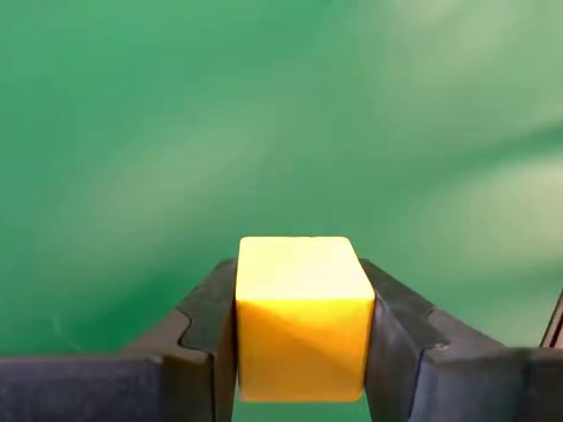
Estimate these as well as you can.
How far back is the spot at pixel x=198, y=164 relative to the yellow cube seen at x=304, y=315, as seen by the camera? Give it in centimetres.
Answer: 6.0cm
Need the camera-distance difference: the spot at pixel x=330, y=86 minus the spot at pixel x=181, y=213. Give it in centimetres.
Answer: 4.9cm
What is the depth value of the spot at pixel x=65, y=341? Give it in centimetres.
Answer: 11.2cm
Is the gap between the camera and the spot at pixel x=49, y=32 smaller than 20cm? Write 1 for yes and 0 for no.
Answer: 1
From where the camera is, is the spot at pixel x=40, y=79 the more distant one compared to the spot at pixel x=425, y=347? Write 1 for yes and 0 for no.
Answer: 1
